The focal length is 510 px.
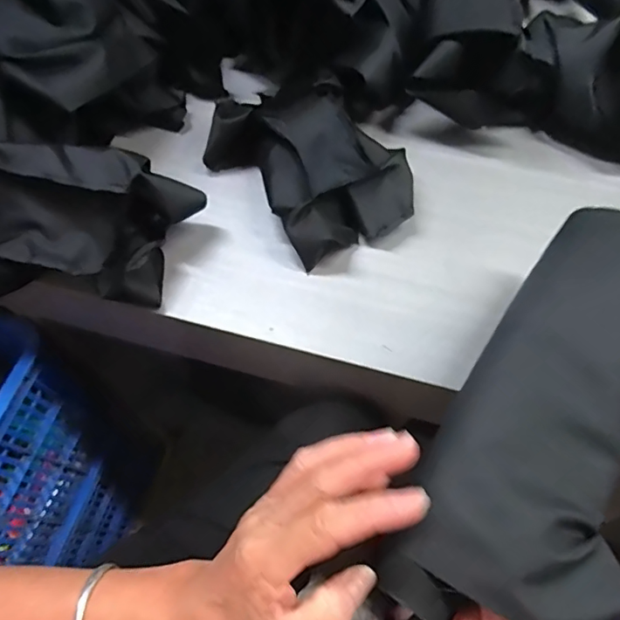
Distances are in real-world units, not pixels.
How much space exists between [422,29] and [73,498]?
825 millimetres

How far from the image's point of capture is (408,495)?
0.243 meters

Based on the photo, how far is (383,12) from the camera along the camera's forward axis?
525 mm

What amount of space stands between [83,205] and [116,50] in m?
0.151

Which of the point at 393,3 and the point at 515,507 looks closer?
the point at 515,507

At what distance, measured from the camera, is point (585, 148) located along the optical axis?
54.7cm

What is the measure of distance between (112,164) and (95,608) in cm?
34.4

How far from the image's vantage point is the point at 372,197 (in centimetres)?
48.7

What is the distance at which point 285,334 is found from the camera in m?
0.470

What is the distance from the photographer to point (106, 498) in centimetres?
93.4

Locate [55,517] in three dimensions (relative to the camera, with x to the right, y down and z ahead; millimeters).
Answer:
(-387, 315, 779)

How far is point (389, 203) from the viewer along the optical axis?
489 mm

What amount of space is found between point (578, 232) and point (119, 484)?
902mm

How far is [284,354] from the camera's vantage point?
58.9 cm

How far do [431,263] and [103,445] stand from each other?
0.656 m

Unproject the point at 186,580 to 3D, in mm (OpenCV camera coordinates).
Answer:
(-73, 159, 302)

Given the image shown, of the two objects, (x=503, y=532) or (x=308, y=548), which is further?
(x=503, y=532)

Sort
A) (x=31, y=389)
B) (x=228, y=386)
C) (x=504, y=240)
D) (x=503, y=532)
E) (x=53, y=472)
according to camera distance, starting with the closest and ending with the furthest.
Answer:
(x=503, y=532), (x=504, y=240), (x=31, y=389), (x=53, y=472), (x=228, y=386)

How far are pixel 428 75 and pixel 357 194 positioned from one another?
0.151 meters

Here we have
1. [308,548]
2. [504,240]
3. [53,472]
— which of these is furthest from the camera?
[53,472]

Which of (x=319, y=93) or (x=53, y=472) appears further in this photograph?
(x=53, y=472)

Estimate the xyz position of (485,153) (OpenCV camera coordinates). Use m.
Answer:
(0.188, -0.168, 0.551)

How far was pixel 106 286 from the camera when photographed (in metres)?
0.459
